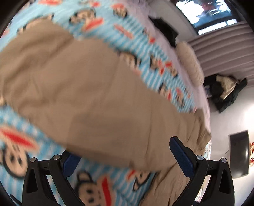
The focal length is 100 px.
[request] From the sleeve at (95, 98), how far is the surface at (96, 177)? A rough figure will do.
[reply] 4 in.
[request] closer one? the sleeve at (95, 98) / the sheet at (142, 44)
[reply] The sleeve.
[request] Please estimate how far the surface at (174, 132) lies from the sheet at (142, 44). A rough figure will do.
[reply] 10 in.
